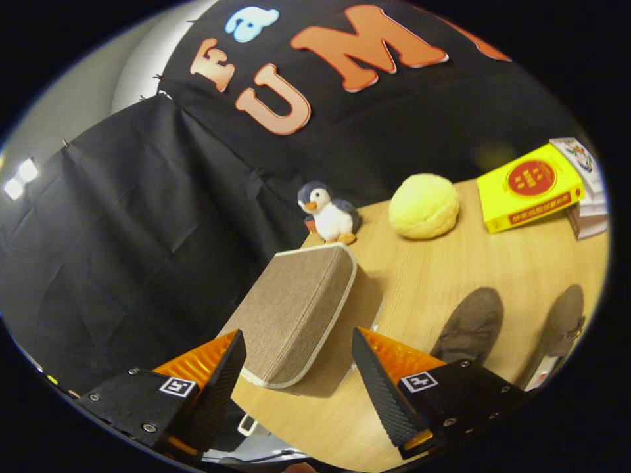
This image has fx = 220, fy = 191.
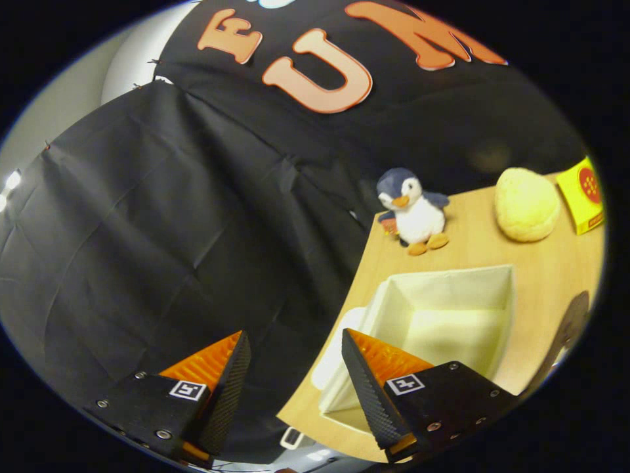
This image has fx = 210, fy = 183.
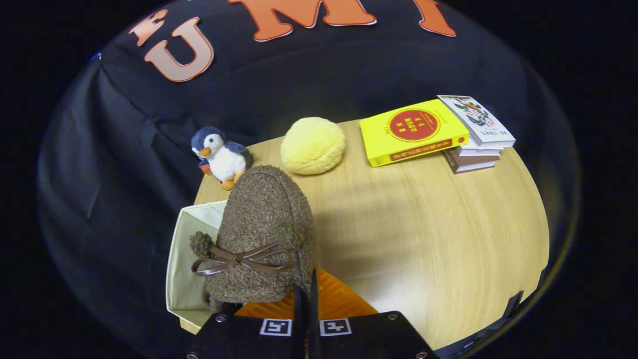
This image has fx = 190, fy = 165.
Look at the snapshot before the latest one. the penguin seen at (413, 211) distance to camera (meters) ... 0.49
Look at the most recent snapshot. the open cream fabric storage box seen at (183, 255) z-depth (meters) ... 0.28
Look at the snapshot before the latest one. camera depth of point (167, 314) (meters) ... 0.57
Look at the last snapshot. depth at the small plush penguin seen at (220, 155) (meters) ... 0.49
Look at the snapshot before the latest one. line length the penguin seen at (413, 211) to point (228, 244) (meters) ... 0.65
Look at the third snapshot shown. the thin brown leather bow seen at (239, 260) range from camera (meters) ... 0.11
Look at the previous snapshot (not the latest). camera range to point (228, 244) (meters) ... 0.78
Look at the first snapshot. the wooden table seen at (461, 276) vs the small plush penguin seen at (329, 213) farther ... small plush penguin
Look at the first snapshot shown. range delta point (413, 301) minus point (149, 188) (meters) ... -0.48
